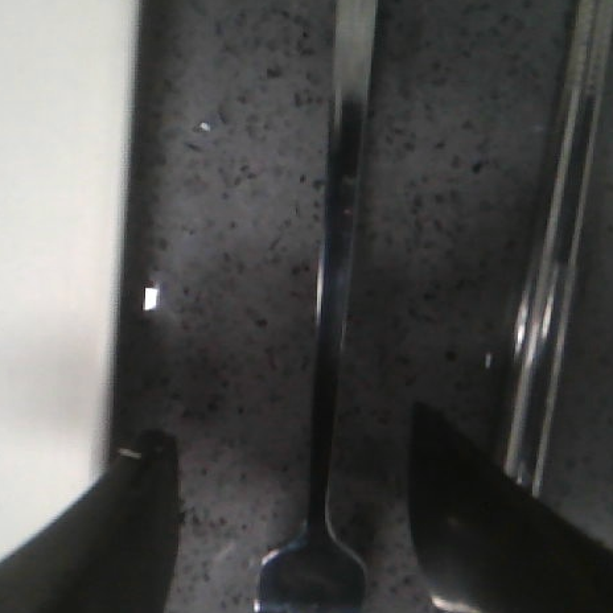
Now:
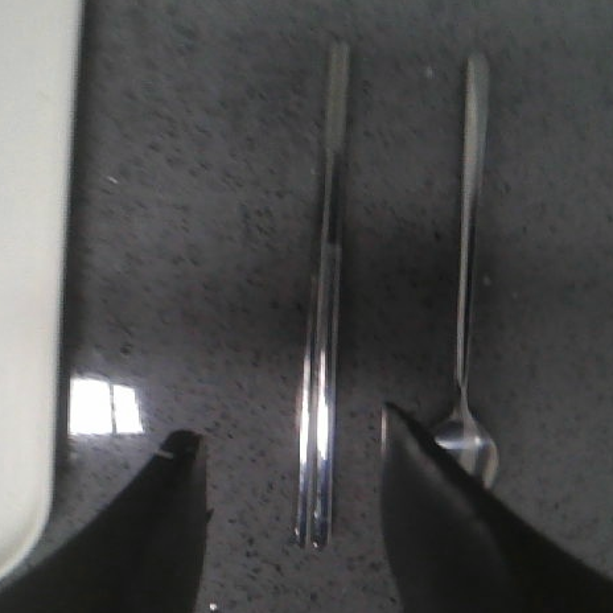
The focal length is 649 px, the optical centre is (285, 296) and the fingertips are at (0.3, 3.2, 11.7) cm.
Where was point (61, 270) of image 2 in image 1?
[115, 279]
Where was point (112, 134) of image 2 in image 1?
[209, 45]
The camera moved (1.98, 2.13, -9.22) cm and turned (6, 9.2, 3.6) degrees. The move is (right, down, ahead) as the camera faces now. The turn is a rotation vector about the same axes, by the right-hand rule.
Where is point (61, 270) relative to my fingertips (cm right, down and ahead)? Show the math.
Match in image 1: (115, 279)
Lens distortion: small
Corrected for the turn = (115, 279) rotated by (-6, -9.2, -3.6) degrees = (-2, 363)
Shift in y = 363 - 270 = 93 px
Pixels from centre = 363 - 296 = 67 px
Depth = (focal length * move down - pixels from centre * move ahead) / shift = (649 * 2.13 - 67 * (-9.22)) / 93 = (1382.37 - (-617.74)) / 93 = 2000.11 / 93 = 21.5 cm
Right of the camera = (x - centre x) * depth / focal length = (61 - 285) * 21.5 / 649 = -7.4 cm
Down from the camera = (y - centre y) * depth / focal length = (270 - 296) * 21.5 / 649 = -0.9 cm
From the fingertips = (right, down, depth) - fingertips = (-7.4, -0.9, 21.5) - (0.3, 3.2, 11.7) = (-7.7, -4.1, 9.8) cm
Between the fingers? no
